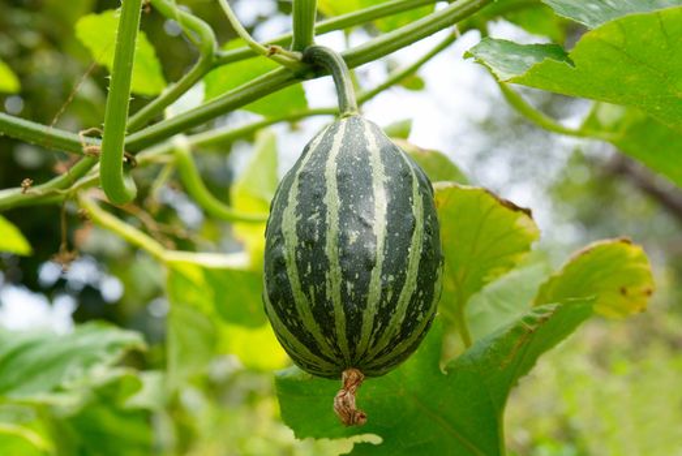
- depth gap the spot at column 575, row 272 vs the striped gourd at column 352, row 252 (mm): 223
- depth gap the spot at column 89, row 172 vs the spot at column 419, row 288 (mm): 167
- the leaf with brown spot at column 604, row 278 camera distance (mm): 959
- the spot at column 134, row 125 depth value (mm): 862
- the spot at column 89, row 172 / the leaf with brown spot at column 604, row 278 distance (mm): 361
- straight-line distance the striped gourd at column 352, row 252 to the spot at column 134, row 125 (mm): 212
